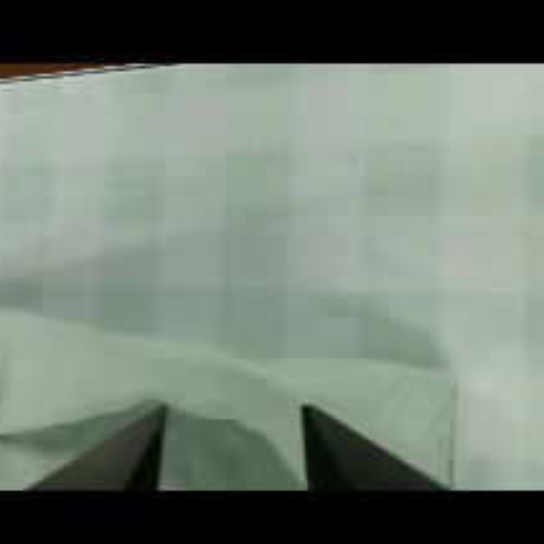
I'd like the distance from the camera to point x=85, y=474. Roughly is fine. Write numbers in words. -> One hundred thirty-two millimetres.
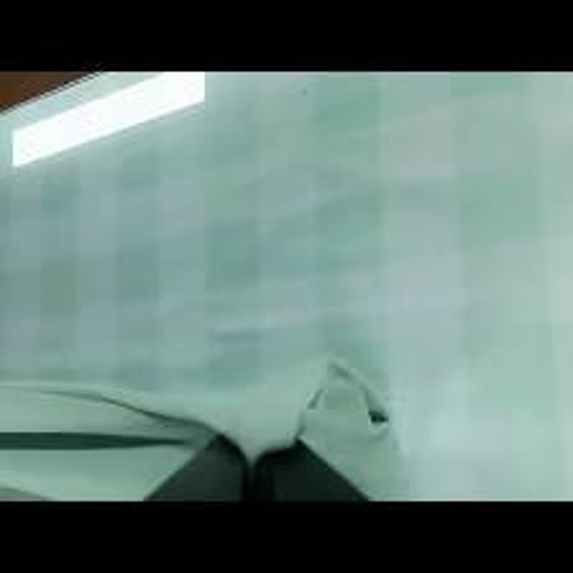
I'd like the distance from the camera to point x=303, y=257. Roughly is fine. Write numbers in words. -> Three hundred fifty-five millimetres.
